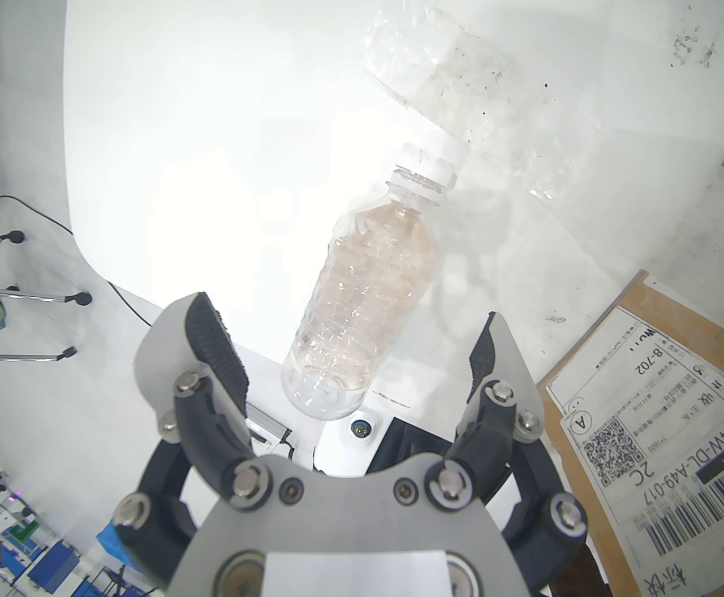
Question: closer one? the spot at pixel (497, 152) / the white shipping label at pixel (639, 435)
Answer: the white shipping label at pixel (639, 435)

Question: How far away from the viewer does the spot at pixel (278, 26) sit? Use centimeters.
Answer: 15.2 centimeters

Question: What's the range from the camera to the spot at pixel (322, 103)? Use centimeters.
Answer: 16.5 centimeters

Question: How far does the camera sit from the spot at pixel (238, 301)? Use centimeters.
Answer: 24.5 centimeters

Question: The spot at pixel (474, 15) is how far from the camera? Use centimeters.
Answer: 13.0 centimeters

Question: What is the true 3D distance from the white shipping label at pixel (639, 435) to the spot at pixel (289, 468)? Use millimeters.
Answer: 164 millimeters

